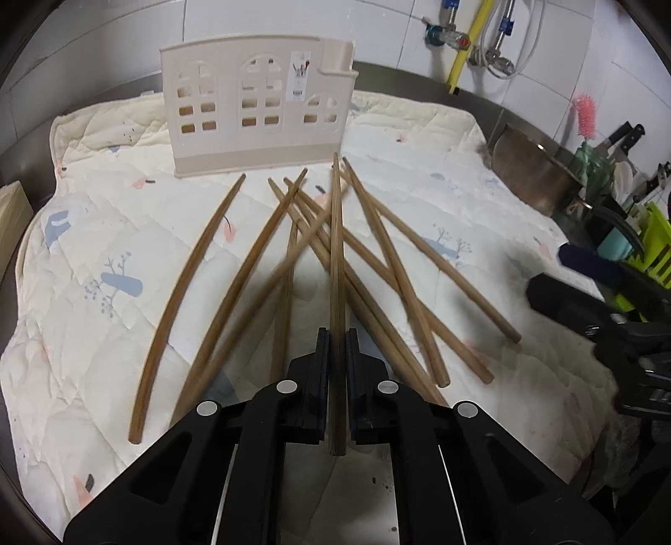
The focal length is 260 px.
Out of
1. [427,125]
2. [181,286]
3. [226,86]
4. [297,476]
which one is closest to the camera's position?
[297,476]

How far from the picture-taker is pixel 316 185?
0.239 metres

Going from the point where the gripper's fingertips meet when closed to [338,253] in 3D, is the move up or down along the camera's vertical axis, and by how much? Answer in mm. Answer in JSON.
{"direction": "up", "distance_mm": 47}

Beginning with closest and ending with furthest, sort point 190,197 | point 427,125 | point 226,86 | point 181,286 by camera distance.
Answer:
point 181,286, point 226,86, point 190,197, point 427,125

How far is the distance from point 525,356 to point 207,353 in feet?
0.715

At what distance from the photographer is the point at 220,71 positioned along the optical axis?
0.154 metres

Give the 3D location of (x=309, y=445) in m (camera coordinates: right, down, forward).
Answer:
(-0.014, 0.085, 0.105)

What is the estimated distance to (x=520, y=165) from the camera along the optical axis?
303 millimetres

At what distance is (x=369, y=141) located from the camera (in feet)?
1.092

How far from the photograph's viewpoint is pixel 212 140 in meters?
0.206

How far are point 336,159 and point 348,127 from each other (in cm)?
11.7

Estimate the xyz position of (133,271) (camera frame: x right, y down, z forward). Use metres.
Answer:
(-0.149, 0.000, 0.145)

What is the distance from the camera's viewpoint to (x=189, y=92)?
15.9 centimetres

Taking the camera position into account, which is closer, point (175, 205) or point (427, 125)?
point (175, 205)

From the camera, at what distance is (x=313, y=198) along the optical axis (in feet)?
0.729

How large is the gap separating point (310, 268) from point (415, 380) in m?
0.098

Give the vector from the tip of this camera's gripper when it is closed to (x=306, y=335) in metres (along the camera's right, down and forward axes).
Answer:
(-0.018, 0.002, 0.013)

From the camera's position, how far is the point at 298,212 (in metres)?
0.207

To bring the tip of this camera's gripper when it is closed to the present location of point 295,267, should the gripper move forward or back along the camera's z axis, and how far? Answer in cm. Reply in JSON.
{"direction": "forward", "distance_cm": 4.3}

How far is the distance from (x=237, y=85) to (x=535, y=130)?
0.579 m

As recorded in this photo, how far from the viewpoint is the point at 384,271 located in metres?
0.178

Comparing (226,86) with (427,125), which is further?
(427,125)

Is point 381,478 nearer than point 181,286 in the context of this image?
Yes

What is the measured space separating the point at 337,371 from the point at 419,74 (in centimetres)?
44.9

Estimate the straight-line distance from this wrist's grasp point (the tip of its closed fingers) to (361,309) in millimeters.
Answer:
30

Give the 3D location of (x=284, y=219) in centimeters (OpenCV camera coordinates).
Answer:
(-4.3, -4.2, 20.2)

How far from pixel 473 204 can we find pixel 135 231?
35.7cm
